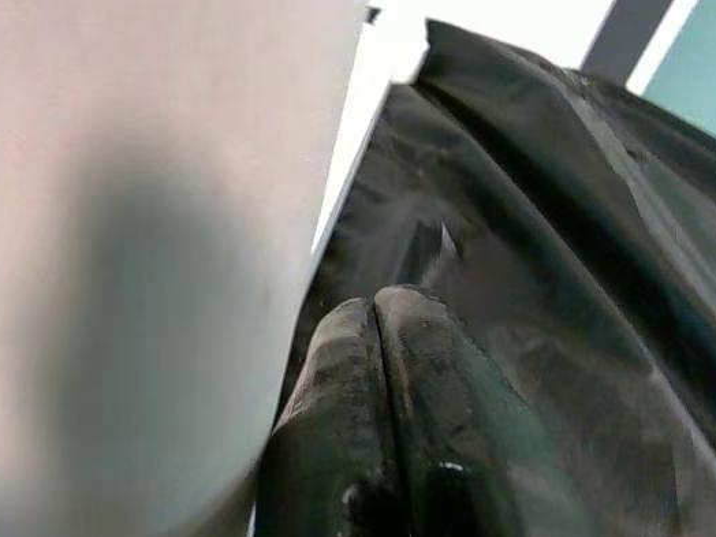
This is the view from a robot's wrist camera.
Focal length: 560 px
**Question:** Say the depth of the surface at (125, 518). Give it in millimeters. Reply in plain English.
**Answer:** Along the camera's viewing axis, the surface at (125, 518) is 61 millimeters out.

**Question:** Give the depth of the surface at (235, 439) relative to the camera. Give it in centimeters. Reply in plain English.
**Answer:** The z-distance from the camera to the surface at (235, 439) is 6.3 centimeters.

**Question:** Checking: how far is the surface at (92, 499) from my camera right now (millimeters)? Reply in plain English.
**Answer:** Looking through the camera, the surface at (92, 499) is about 60 millimeters away.

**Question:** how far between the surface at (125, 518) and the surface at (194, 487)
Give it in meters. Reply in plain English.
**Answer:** The estimated distance from the surface at (194, 487) to the surface at (125, 518) is 0.009 meters.

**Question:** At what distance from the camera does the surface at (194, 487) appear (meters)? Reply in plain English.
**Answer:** The camera is separated from the surface at (194, 487) by 0.061 meters.

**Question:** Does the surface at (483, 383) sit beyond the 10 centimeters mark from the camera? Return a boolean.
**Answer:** false

